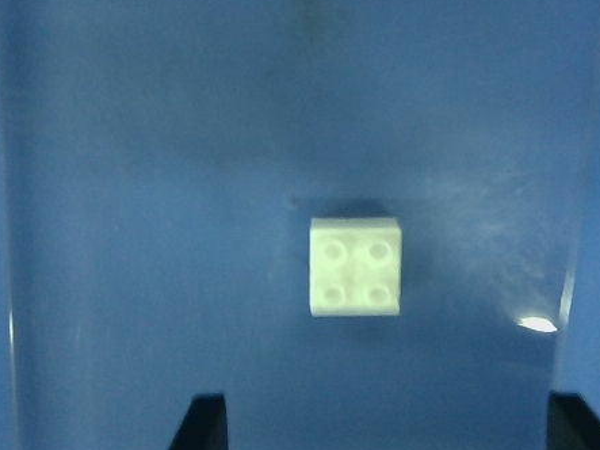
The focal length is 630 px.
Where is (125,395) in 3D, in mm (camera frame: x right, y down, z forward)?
(-67, 66, 257)

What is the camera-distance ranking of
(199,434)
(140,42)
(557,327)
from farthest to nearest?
(557,327)
(140,42)
(199,434)

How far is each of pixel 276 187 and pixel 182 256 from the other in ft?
0.14

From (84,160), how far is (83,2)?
54 mm

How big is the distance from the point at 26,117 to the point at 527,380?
8.31 inches

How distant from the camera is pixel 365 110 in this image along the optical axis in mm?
219

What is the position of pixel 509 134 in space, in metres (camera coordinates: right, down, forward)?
(0.075, -0.032, 0.220)

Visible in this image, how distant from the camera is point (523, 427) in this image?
0.26 metres

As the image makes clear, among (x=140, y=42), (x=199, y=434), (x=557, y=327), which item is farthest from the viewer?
(x=557, y=327)

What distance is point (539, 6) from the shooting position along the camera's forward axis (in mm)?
205

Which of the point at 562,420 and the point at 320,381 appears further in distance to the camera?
the point at 320,381

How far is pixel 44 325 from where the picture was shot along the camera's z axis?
248 millimetres

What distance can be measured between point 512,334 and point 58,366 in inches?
6.88

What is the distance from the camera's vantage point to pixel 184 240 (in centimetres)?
23.7

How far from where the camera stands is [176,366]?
0.829 feet

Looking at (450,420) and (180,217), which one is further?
(450,420)

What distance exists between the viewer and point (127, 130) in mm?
225

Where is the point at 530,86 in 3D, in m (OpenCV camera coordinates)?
(0.080, -0.048, 0.214)

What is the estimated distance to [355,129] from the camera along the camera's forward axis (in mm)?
221

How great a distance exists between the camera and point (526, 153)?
222mm

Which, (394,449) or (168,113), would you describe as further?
(394,449)

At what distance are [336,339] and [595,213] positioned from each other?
10.8 centimetres
